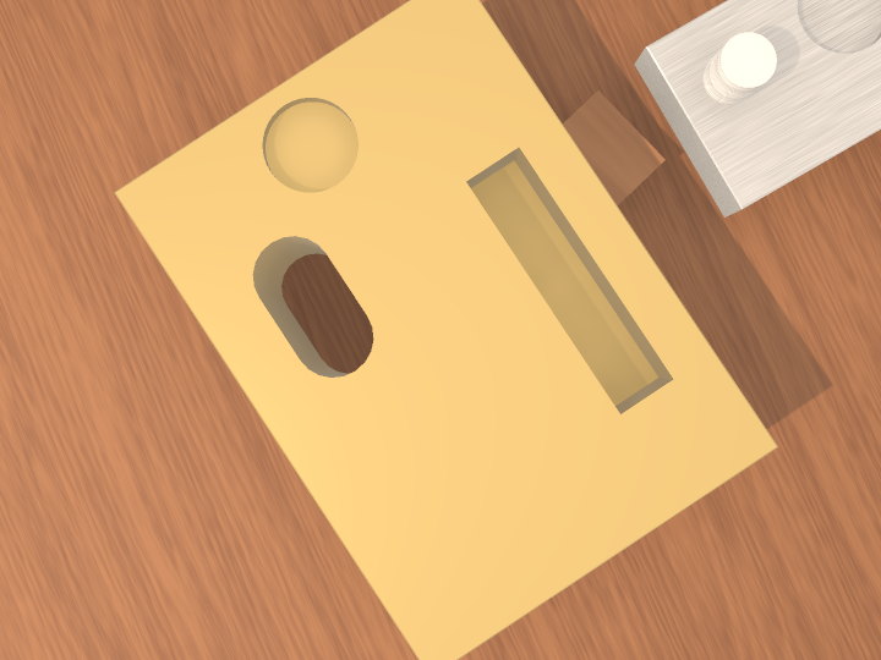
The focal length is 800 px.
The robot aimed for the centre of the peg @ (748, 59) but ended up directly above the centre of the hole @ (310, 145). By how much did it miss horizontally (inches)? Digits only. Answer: 5.5
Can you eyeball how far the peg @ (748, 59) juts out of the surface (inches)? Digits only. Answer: 0.7
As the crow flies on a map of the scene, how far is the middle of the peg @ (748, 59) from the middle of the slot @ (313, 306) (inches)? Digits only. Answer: 6.1
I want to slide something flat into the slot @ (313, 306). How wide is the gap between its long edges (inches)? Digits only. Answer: 0.9
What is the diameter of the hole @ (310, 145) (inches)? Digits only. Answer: 1.1
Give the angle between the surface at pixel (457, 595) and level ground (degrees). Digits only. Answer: 0
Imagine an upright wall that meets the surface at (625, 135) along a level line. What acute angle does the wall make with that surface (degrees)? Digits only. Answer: 90
